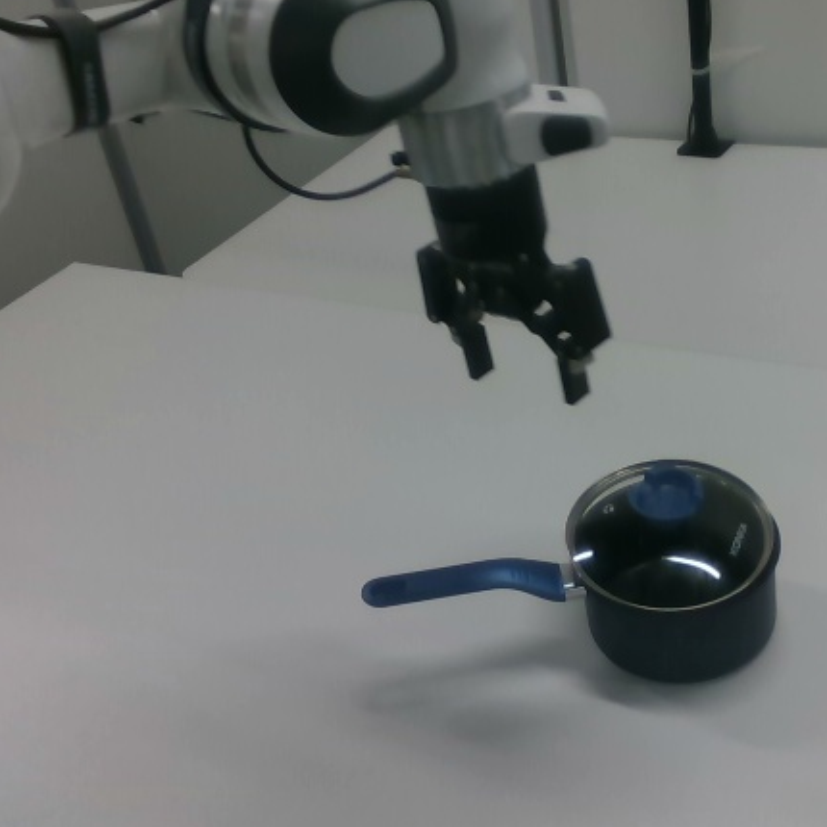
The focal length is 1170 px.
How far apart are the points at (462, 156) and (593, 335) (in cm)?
14.6
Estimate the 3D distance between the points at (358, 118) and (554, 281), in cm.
17.0
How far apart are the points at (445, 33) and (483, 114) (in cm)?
6.0
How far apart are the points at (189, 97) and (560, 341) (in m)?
0.275
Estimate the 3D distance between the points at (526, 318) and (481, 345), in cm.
9.0
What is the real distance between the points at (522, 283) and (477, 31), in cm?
16.6
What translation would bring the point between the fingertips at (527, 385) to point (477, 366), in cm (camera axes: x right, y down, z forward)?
-3.7, -1.4, 2.0
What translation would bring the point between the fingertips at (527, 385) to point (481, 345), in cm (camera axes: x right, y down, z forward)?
-3.4, -3.0, 1.9
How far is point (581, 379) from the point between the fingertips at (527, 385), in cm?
6.0
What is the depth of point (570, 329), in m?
0.757
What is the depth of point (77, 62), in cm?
64.0
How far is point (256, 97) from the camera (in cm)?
64.3
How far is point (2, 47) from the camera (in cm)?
58.7
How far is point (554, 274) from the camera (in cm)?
75.2
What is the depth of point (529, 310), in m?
0.771
